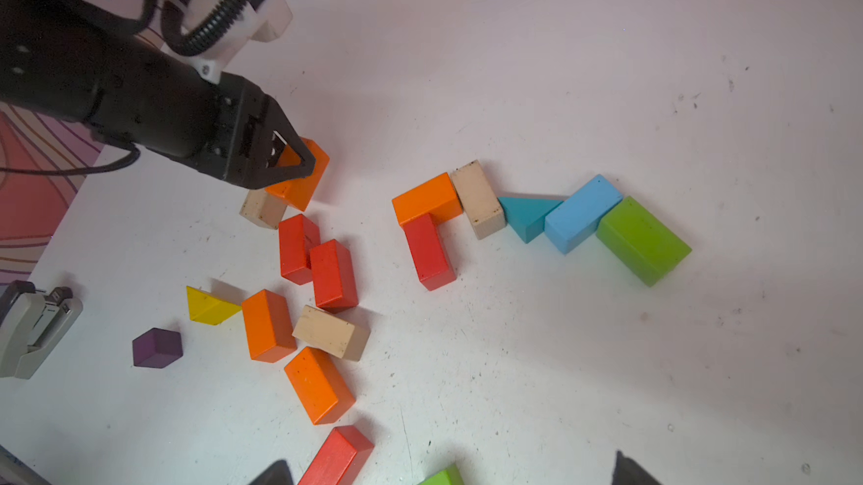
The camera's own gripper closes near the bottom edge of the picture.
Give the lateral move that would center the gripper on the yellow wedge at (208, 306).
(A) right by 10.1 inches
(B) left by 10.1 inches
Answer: (B)
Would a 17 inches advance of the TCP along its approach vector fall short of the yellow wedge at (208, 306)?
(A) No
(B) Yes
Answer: (A)
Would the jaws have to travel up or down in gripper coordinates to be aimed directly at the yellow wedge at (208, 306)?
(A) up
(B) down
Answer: (B)
